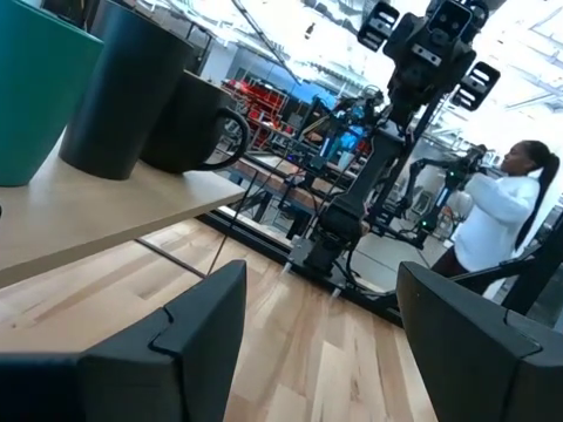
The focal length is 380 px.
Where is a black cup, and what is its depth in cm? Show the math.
Pixel: (189, 129)
Opposite edges: (183, 171), (224, 90)
Size in the image = sqrt((224 - 183)**2 + (171 - 90)**2) = 91 px
Physical size ~ 10.2 cm
Distance = focal length * physical size / size in the image = 380 * 10.2 / 91 = 42.6 cm
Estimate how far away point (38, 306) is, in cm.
35.8
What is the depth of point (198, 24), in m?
5.072
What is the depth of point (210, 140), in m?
0.436
